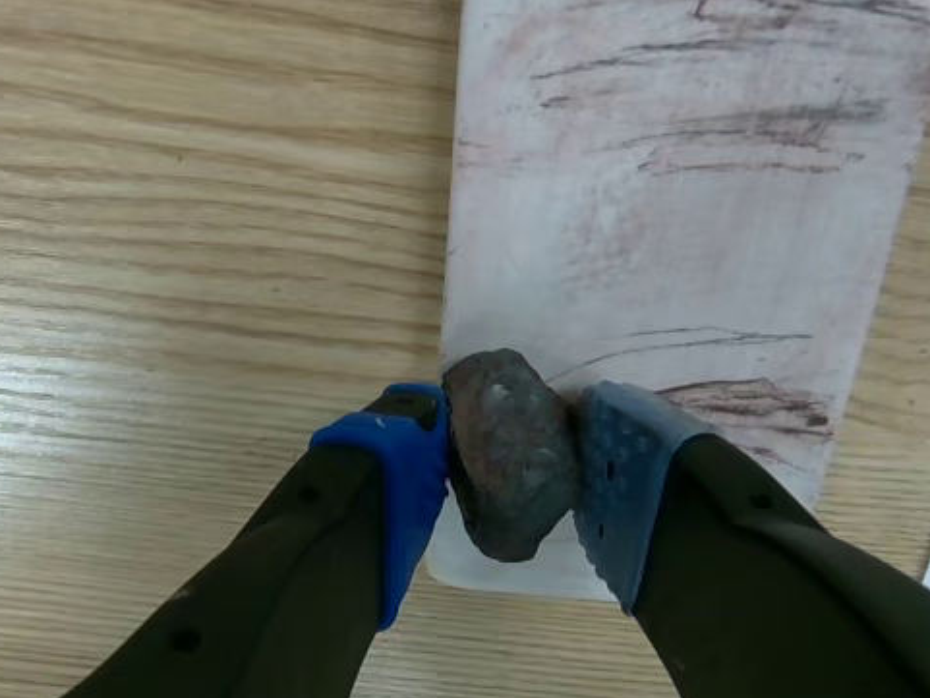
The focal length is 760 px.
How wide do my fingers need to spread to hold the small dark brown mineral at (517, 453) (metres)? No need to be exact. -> 0.02 m
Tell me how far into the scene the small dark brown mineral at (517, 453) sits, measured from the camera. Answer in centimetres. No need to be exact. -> 12 cm
